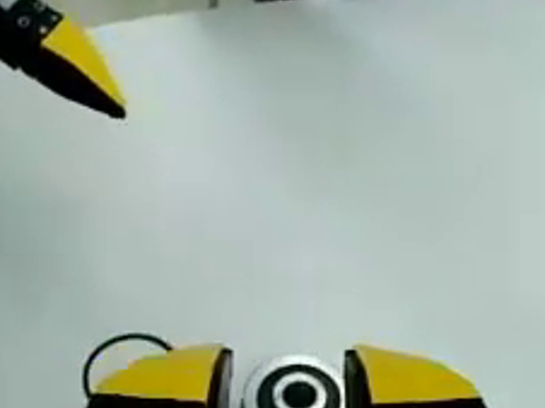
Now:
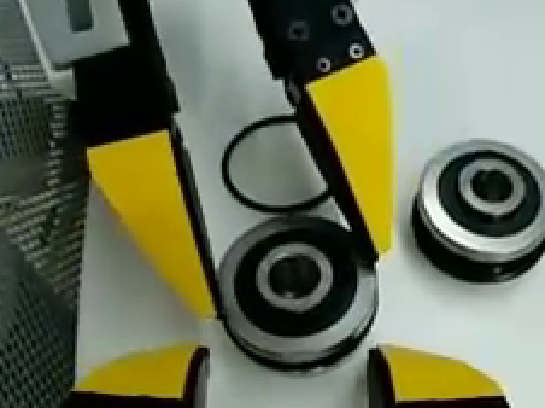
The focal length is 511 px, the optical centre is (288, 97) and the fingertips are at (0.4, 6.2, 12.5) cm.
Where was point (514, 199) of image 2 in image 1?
[320, 402]
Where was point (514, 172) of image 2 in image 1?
[317, 381]
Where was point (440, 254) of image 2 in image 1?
out of view
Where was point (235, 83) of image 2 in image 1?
[90, 278]
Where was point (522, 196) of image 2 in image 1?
[325, 399]
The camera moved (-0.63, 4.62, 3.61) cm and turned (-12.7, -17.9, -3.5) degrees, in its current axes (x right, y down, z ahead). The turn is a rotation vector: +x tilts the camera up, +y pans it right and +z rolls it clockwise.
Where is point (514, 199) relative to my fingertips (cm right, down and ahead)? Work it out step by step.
In image 1: (320, 402)
Lens distortion: too large to triangulate
Depth ≈ 13.2 cm
Right of the camera ≈ 6.4 cm
Down from the camera ≈ 2.9 cm
Offset = (right, down, depth) - fingertips = (6.4, 2.9, 13.2) - (0.4, 6.2, 12.5) = (6.0, -3.3, 0.7) cm
Would the fingertips close on that exact spot? no
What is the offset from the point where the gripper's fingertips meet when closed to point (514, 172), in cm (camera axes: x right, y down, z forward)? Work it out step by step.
In image 1: (317, 381)
Lens distortion: too large to triangulate
Depth ≈ 14.0 cm
Right of the camera ≈ 6.7 cm
Down from the camera ≈ 2.2 cm
Offset = (right, down, depth) - fingertips = (6.7, 2.2, 14.0) - (0.4, 6.2, 12.5) = (6.3, -4.0, 1.5) cm
Would the fingertips close on that exact spot? no
